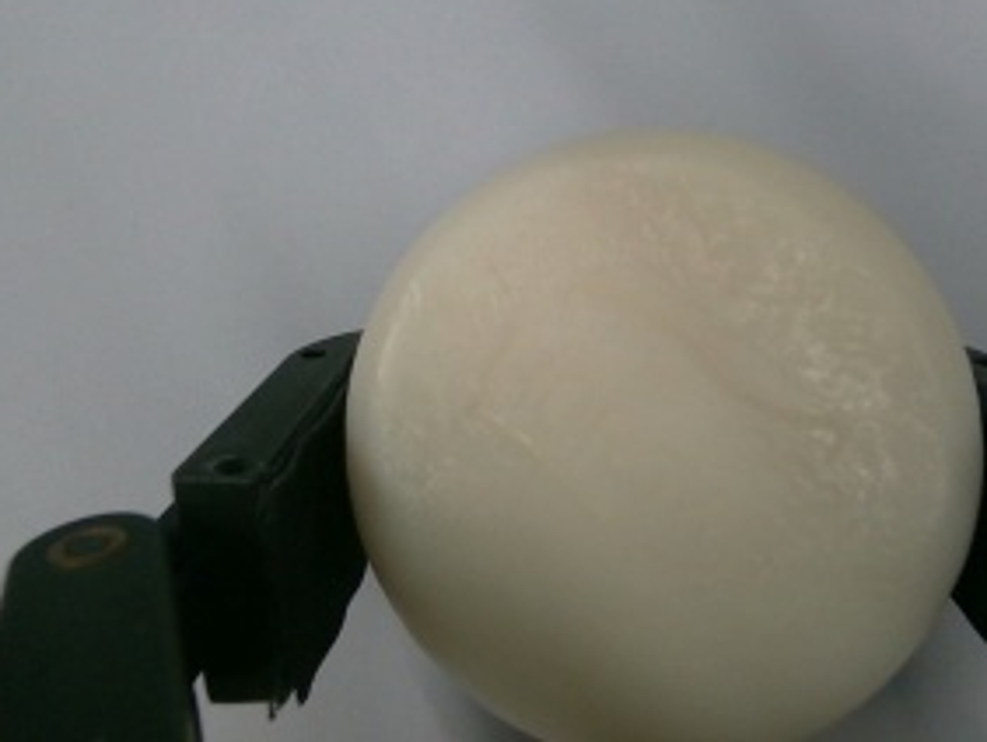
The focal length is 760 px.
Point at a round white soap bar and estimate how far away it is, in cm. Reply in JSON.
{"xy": [663, 428], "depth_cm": 7.2}
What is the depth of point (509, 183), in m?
0.078
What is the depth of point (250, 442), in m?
0.072
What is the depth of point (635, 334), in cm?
7.4
